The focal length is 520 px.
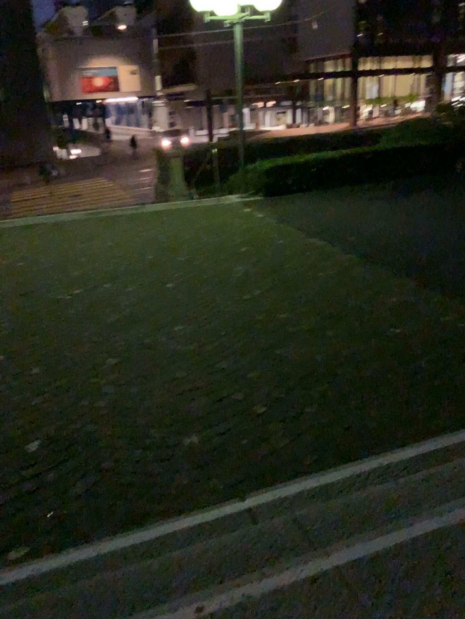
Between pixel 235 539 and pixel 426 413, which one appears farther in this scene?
pixel 426 413

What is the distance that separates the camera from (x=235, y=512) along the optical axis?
220cm

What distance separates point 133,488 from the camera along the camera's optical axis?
8.41ft

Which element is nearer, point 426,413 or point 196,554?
point 196,554

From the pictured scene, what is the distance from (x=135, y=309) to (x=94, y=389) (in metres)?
1.51

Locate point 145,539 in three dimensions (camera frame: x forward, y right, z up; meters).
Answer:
(1.91, -0.32, -0.87)

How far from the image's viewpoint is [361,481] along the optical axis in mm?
2309

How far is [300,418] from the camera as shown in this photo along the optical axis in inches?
121

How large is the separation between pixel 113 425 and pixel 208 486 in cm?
83

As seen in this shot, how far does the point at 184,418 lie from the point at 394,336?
1.85 metres

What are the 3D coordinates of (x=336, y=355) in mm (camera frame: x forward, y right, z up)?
(3793, 772, -388)

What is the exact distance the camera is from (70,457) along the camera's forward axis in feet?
9.30

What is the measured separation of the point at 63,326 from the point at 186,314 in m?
1.10

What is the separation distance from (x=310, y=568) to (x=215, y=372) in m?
2.14

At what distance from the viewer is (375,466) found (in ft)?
7.52

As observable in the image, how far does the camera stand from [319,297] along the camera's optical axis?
16.2 feet

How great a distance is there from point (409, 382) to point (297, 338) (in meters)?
1.01

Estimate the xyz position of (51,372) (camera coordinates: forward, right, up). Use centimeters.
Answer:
(378, -132, -51)

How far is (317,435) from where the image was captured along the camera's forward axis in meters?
2.89

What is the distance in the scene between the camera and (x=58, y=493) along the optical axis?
8.40ft
